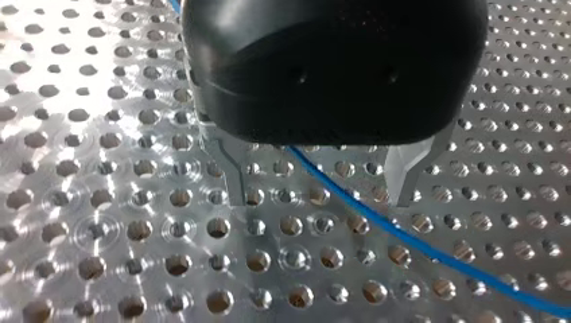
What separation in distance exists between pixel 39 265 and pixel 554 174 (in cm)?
22.8

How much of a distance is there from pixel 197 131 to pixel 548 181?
0.17m

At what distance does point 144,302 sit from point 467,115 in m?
0.18

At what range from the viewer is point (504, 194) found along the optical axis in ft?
0.63

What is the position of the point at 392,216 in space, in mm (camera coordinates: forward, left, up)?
(174, -44, -18)

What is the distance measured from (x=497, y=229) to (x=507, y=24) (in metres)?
0.17

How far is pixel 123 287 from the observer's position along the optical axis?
0.14 meters

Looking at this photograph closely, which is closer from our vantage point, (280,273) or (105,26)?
(280,273)

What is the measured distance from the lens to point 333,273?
0.509 feet

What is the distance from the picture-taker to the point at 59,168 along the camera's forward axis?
0.16 metres

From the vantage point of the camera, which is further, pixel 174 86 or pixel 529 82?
pixel 529 82

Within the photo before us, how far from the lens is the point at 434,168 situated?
7.66 inches

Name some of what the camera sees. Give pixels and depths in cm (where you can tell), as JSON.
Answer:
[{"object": "cable", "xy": [419, 245]}, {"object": "perforated table", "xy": [101, 222], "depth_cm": 15.1}]

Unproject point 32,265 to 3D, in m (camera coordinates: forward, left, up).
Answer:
(0.139, 0.087, -0.031)

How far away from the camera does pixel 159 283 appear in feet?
0.47

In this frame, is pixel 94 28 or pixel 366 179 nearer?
pixel 366 179

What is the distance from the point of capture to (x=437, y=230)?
0.571 ft

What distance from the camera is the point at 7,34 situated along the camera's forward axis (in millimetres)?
197
